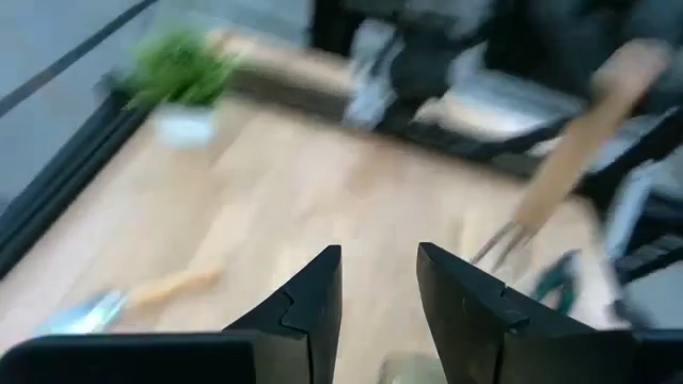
### distance camera the spot at [644, 25]
Answer in cm.
About 14.6 centimetres

### What's the camera's distance to the spot at [499, 266]? Answer in cm.
About 47.4 centimetres

### Quick one: the spot at [279, 122] nearer the lens than the spot at [89, 86]?
Yes

### distance camera the spot at [36, 149]
Answer in cm.
About 141.0 centimetres

### What is the depth value of the spot at [380, 27]? Answer in cm.
About 78.5 centimetres

### Depth to the spot at [580, 129], please. Answer in cm.
About 13.9 centimetres

### how far away is the spot at [380, 27] from the spot at [279, 122]
Answer in cm.
About 39.9 centimetres

